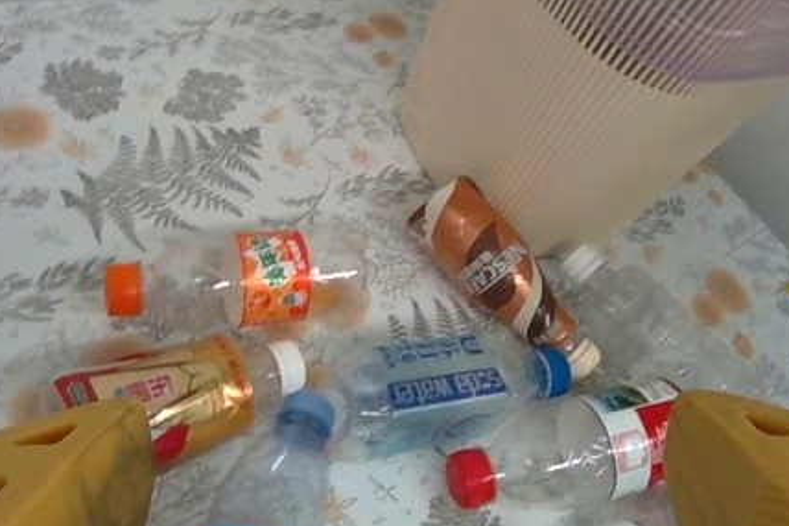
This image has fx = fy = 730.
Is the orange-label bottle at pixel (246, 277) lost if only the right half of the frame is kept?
yes
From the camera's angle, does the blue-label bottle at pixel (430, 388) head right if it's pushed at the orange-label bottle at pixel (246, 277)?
no
